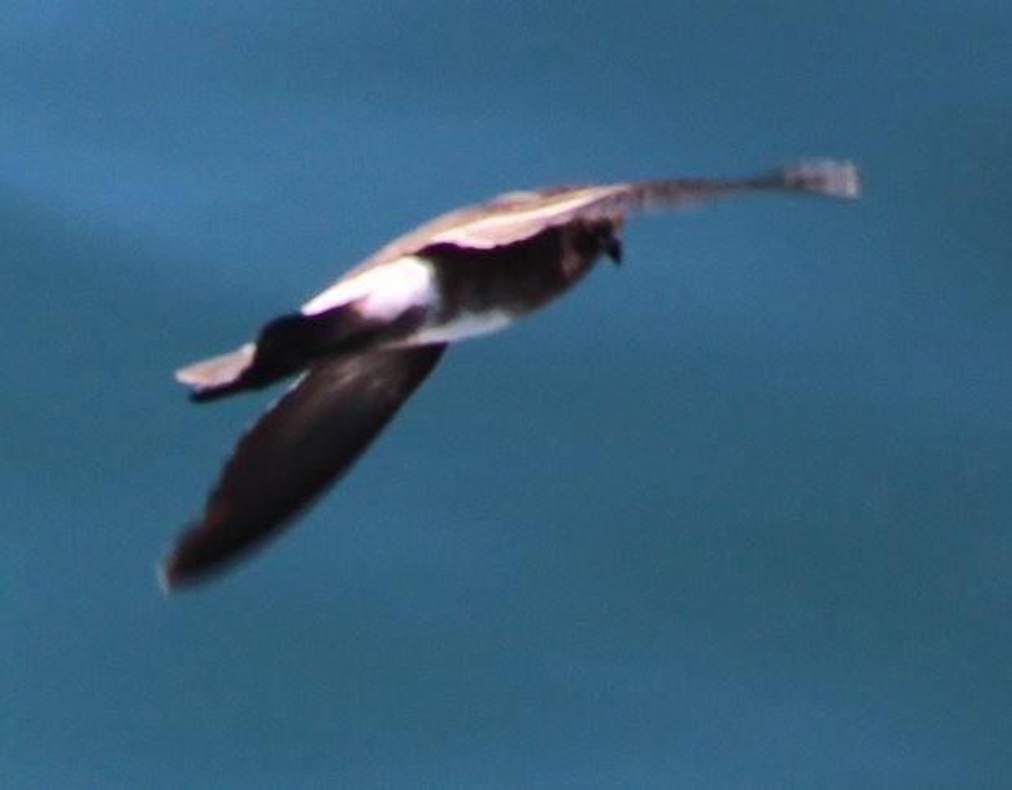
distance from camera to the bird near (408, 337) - 118.0 centimetres
